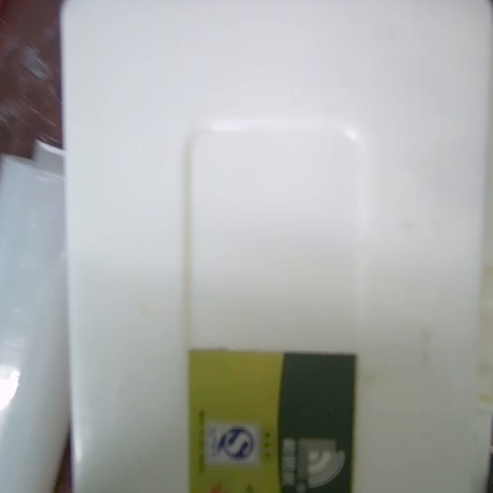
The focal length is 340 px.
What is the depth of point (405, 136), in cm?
6.1
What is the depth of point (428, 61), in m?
0.060
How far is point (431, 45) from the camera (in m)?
0.060
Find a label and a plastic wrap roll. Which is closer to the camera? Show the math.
Label: pixel (270, 403), depth ≈ 6.4 cm
Plastic wrap roll: pixel (7, 412), depth ≈ 20.7 cm
Compare the depths: 6.4 < 20.7
Closer: label
